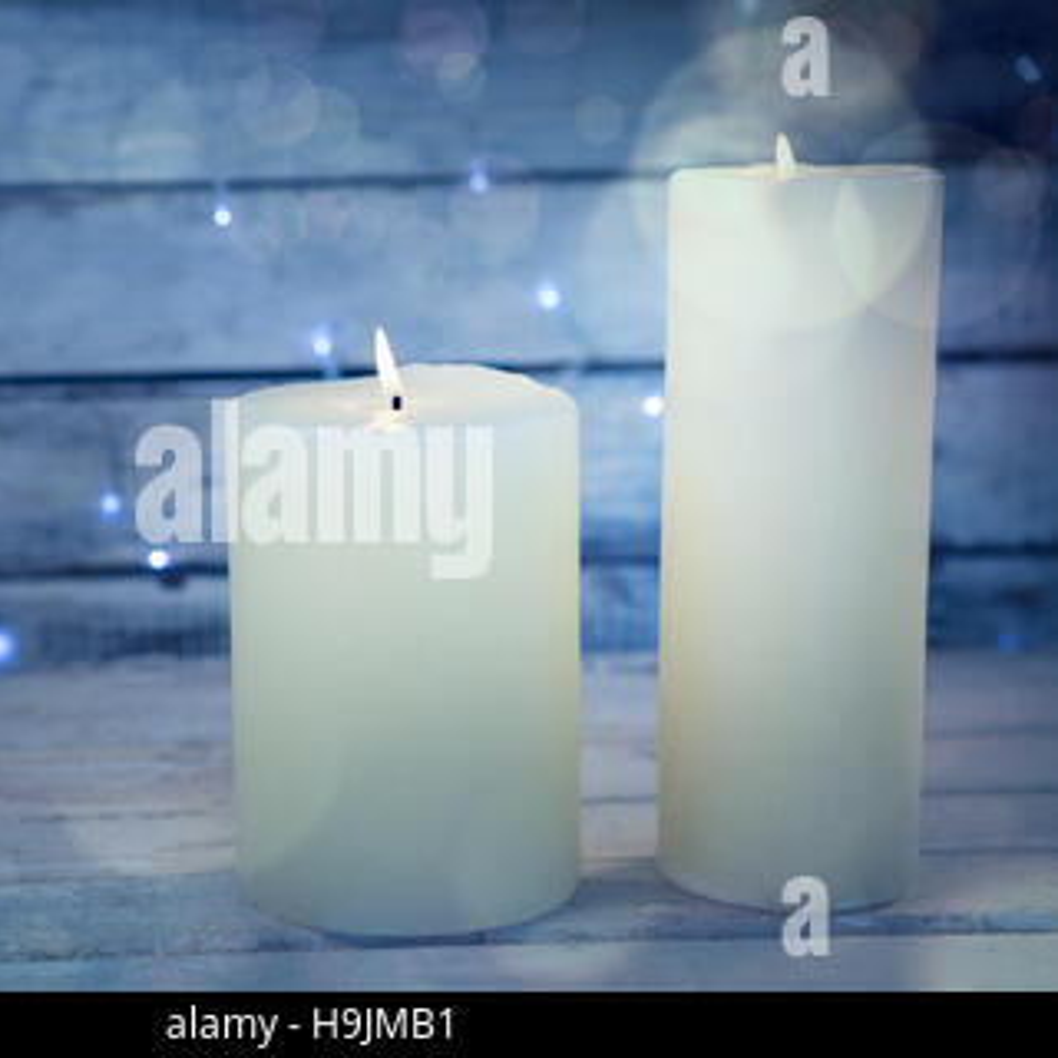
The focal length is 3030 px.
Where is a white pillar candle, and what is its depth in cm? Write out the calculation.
Position in the image: (798, 527)
Edges: (778, 904), (785, 143)
Size in the image = sqrt((785 - 778)^2 + (904 - 143)^2) = 761 px
Actual size ≈ 20.0 cm
Distance = focal length * actual size / size in the image = 3030 * 20.0 / 761 = 79.6 cm
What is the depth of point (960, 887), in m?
0.822
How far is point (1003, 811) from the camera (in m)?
0.887
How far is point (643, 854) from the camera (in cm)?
85.4
